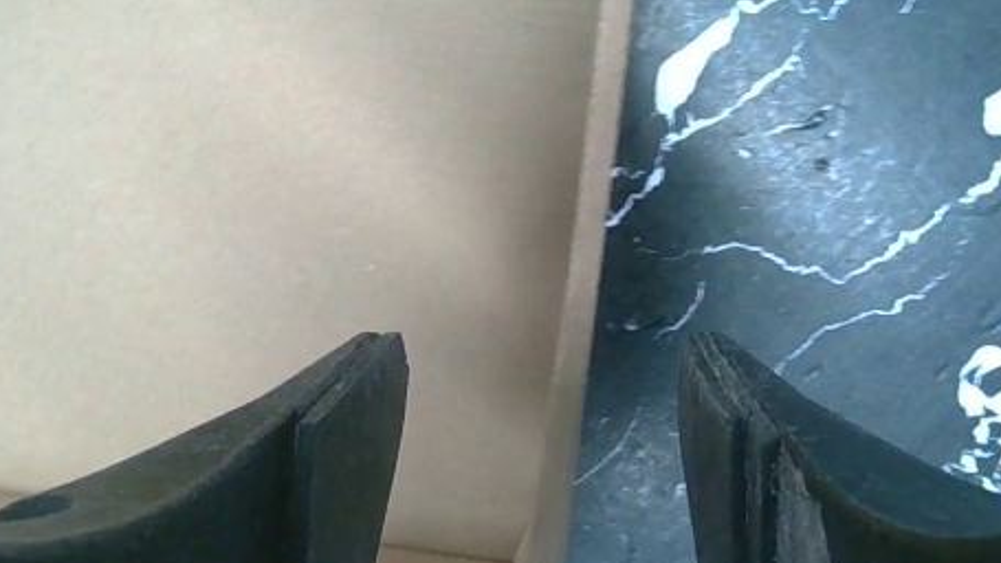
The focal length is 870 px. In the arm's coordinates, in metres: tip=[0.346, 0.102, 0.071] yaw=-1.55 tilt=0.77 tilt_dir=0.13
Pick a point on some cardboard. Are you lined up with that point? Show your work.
Cardboard: at (251, 56)
Spot straight below the gripper: (564, 296)
Error right in the image ≈ -0.073 m
Error up in the image ≈ 0.055 m
Image right, in the arm's axes = (cos(yaw), sin(yaw)) = (cos(-1.55), sin(-1.55)) = (0.021, -1.000)
Image up, in the arm's axes = (-sin(yaw), cos(yaw)) = (1.000, 0.021)
Move = error right × image right + error up × image up = -0.073 × (0.021, -1.000) + 0.055 × (1.000, 0.021) = (0.053, 0.074) m
Target = tip + move = (0.346, 0.102) + (0.053, 0.074) = (0.399, 0.176) m
Distance to move = √(0.053² + 0.074²) = 0.091 m
Lined up (within 0.02 m)? 0.091 ≥ 0.02, so no
